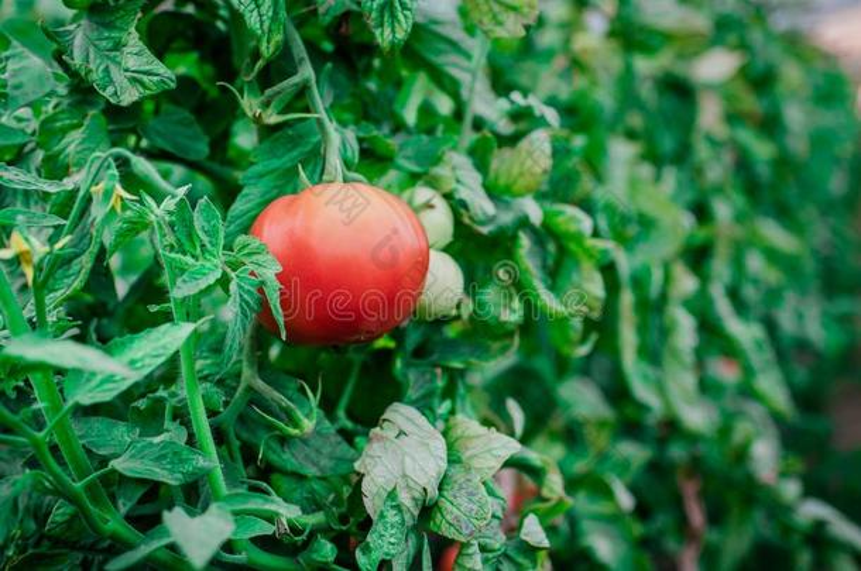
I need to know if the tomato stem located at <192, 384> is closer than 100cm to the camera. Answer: Yes
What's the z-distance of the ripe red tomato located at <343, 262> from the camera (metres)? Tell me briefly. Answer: The range from the camera to the ripe red tomato located at <343, 262> is 0.582m.
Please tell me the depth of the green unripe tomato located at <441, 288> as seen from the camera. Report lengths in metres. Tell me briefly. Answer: The green unripe tomato located at <441, 288> lies at roughly 0.650m from the camera.
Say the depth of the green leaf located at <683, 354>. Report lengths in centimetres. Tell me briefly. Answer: Seen from the camera, the green leaf located at <683, 354> lies at a depth of 104.8cm.
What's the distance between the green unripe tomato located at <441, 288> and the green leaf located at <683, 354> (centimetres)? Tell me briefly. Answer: Straight-line distance, the green unripe tomato located at <441, 288> to the green leaf located at <683, 354>: 44.7cm.
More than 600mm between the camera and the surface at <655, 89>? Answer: Yes
